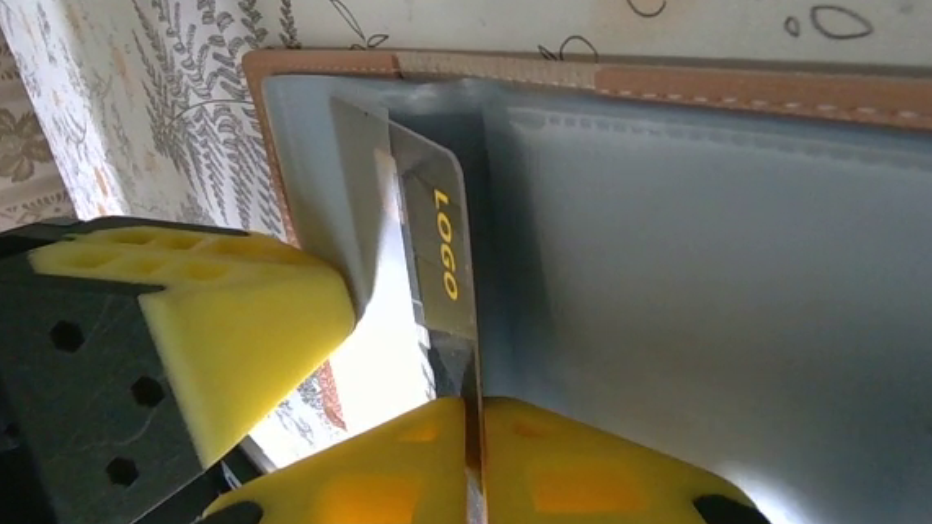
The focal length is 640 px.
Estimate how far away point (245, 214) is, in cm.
20.3
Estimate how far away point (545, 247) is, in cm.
9.5
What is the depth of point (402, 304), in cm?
12.8
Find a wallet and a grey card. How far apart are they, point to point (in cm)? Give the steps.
Wallet: pixel (758, 286), depth ~ 7.3 cm
Grey card: pixel (431, 235), depth ~ 10.0 cm
Gap across the image ~ 3.9 cm
Depth gap = 10.0 - 7.3 = 2.7 cm
Distance = sqrt(gap across the image**2 + depth gap**2) = sqrt(3.9**2 + 2.7**2) = 4.7 cm
